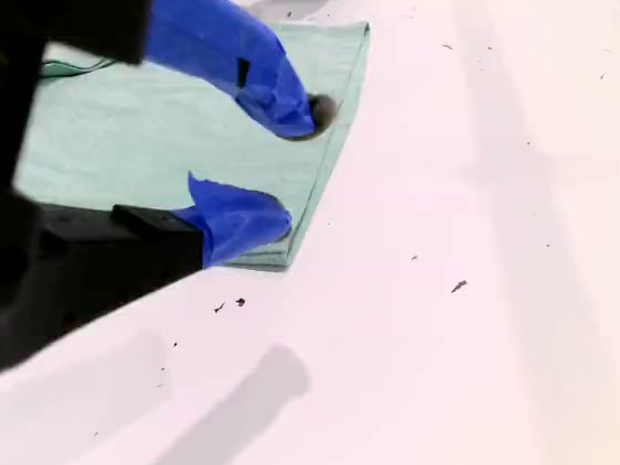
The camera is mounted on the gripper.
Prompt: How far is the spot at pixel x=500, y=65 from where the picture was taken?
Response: 35.9 cm

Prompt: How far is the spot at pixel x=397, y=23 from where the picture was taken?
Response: 42.9 cm

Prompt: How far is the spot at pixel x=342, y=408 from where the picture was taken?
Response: 18.1 cm

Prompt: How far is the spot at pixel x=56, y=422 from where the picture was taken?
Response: 18.9 cm

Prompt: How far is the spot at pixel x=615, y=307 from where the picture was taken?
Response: 20.1 cm

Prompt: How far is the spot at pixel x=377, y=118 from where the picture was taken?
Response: 32.3 cm

